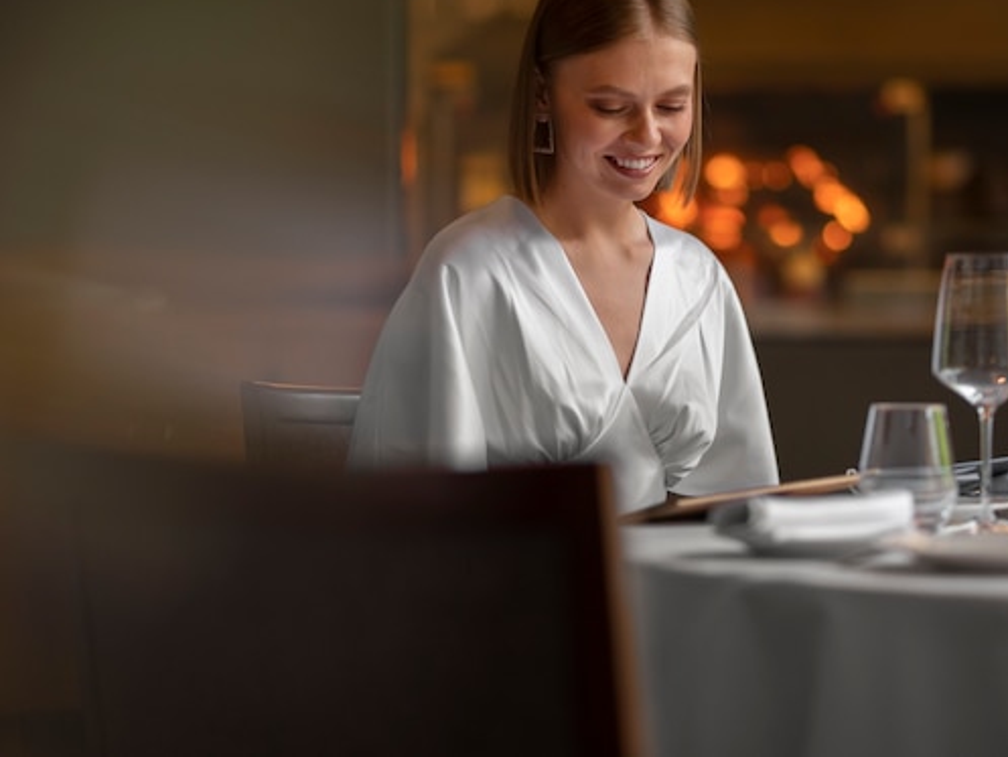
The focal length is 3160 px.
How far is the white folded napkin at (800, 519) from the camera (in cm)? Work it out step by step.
Edges: (715, 531), (914, 521)
Physical size ≈ 14.6 cm
Size in the image = sqrt((914 - 715)^2 + (531 - 521)^2) = 199 px
Depth = focal length * physical size / size in the image = 3160 * 14.6 / 199 = 231.8 cm
